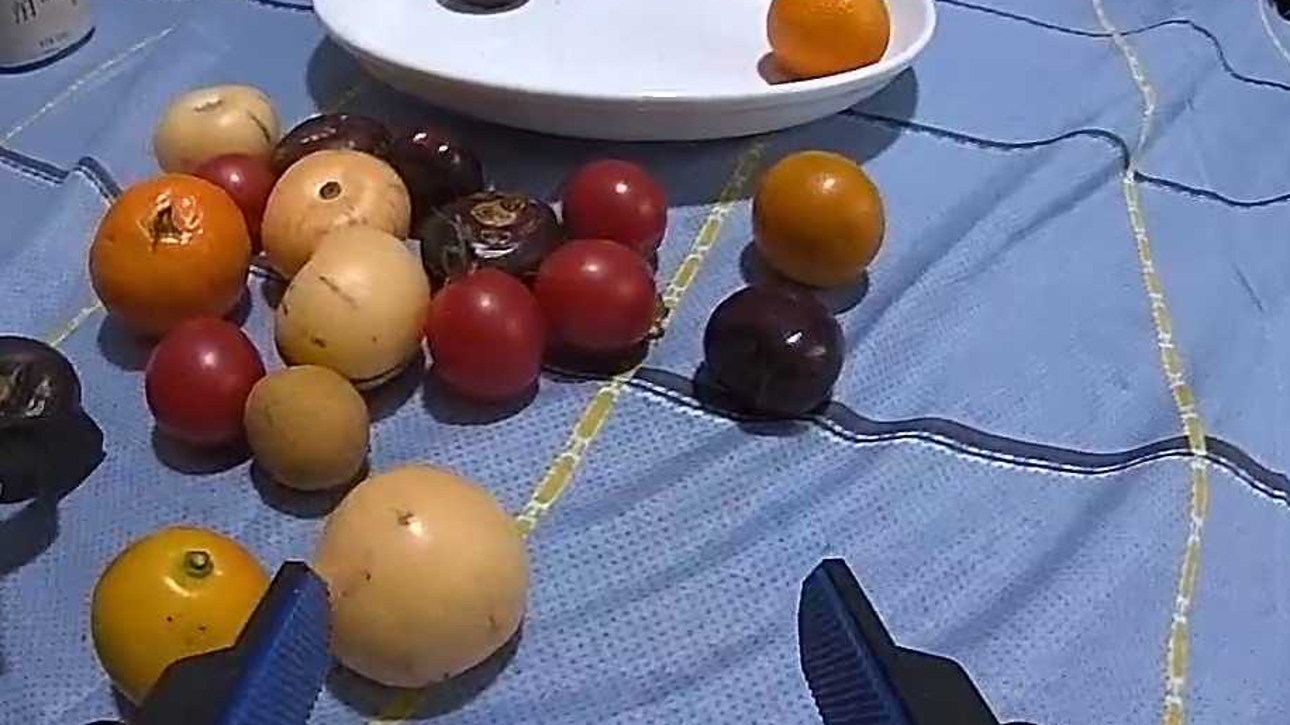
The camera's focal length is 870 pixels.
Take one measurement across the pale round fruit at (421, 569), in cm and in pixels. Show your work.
True size ≈ 3.9 cm
Edges: (398, 467), (448, 681)
Apparent size = √((448 − 398)² + (681 − 467)²) = 220 px
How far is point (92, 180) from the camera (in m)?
0.274
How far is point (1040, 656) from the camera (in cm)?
15.1
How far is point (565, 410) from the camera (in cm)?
20.6
